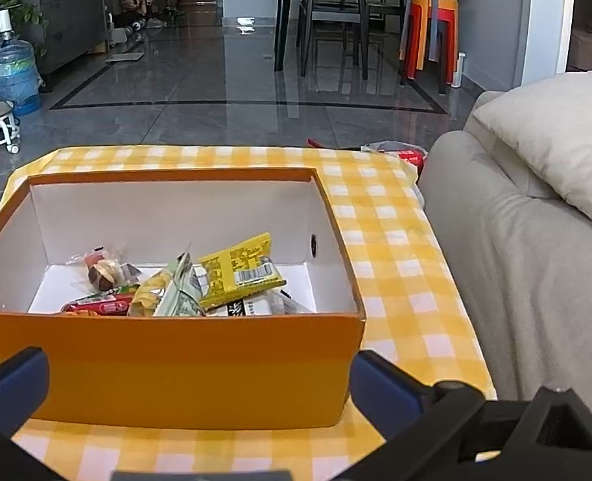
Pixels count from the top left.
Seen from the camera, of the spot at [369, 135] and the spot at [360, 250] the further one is the spot at [369, 135].
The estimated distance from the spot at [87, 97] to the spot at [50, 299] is 235cm.
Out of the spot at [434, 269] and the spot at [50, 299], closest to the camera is the spot at [50, 299].
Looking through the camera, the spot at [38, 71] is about 235cm away.
